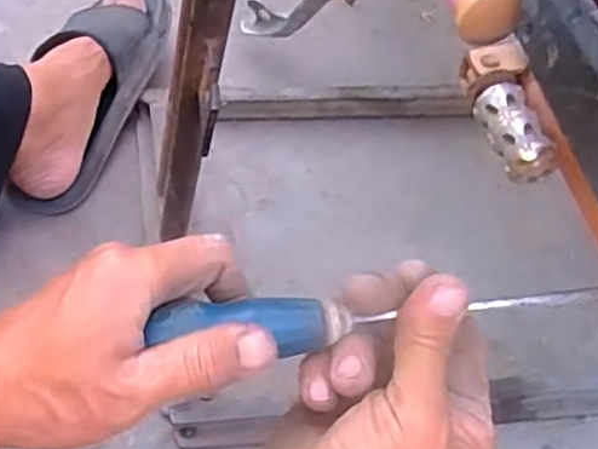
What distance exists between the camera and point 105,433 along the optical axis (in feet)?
0.93

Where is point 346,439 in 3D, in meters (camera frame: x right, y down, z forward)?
(0.018, 0.084, 0.288)

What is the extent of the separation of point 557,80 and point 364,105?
33.9 centimetres

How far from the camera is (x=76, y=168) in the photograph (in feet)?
2.13

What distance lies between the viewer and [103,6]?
28.85 inches

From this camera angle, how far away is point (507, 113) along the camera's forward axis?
514 millimetres

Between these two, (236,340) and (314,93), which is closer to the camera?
(236,340)

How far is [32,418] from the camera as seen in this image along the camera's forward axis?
0.909ft

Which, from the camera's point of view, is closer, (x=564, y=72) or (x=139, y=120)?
(x=564, y=72)

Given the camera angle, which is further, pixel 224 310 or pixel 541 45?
pixel 541 45

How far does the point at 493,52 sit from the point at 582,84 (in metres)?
0.10

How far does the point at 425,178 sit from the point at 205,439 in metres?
0.36

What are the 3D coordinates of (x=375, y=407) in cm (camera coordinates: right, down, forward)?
(3.0, 7.3, 29.5)

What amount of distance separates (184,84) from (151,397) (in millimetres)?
265

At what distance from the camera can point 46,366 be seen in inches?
10.80

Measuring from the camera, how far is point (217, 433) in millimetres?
587

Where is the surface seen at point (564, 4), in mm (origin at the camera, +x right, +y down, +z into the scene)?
(157, -131, 483)

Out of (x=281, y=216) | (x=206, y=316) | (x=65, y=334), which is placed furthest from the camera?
(x=281, y=216)

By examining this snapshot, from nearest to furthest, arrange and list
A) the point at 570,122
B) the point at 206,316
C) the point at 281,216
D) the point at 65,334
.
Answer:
the point at 65,334 → the point at 206,316 → the point at 570,122 → the point at 281,216

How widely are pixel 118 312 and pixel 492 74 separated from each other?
34.7cm

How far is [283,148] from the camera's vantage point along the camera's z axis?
2.527 ft

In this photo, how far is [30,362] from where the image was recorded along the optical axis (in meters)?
0.28

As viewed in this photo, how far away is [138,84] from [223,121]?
0.317ft
